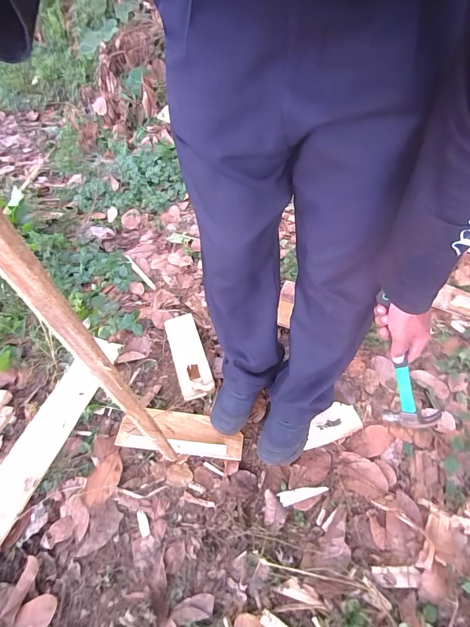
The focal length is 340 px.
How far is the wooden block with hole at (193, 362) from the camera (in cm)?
103.2
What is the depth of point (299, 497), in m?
0.775
